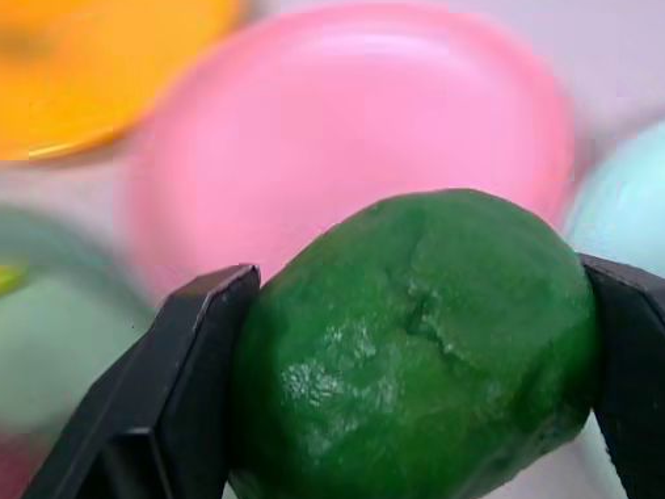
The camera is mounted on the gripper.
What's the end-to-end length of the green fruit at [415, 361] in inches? 2.6 inches.
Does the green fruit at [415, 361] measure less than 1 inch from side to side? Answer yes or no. No.
